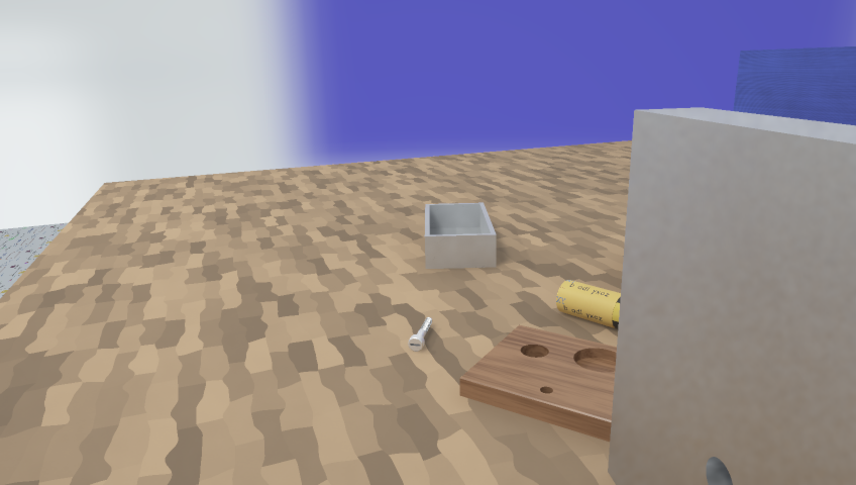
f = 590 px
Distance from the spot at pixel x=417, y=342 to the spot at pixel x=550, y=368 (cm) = 6.7 centimeters
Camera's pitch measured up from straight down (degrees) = 73 degrees
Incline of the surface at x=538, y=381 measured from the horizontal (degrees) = 0 degrees
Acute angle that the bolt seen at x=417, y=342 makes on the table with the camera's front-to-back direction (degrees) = 14 degrees
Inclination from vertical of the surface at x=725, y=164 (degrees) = 0 degrees
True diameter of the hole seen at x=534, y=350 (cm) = 1.3 centimeters
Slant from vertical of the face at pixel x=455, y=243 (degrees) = 0 degrees
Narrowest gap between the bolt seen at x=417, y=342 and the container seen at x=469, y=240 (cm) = 9.3 centimeters
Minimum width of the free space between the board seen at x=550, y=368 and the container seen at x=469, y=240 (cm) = 11.1 centimeters
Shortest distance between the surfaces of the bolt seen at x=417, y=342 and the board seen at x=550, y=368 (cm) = 3.5 centimeters
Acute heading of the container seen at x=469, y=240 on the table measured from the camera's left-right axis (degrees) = 90 degrees
